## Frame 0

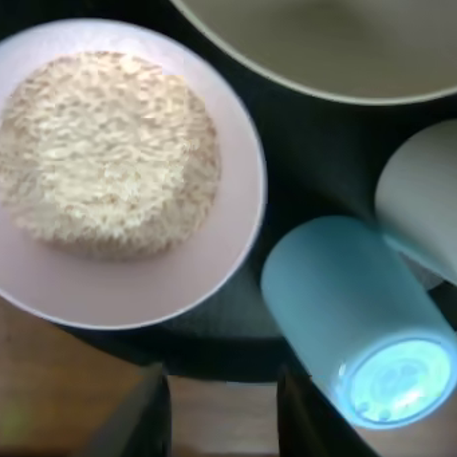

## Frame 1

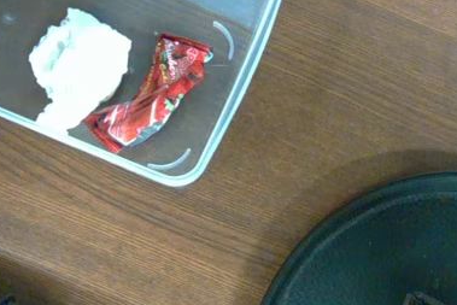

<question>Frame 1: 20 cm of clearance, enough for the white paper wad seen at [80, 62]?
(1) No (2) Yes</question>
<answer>(2)</answer>
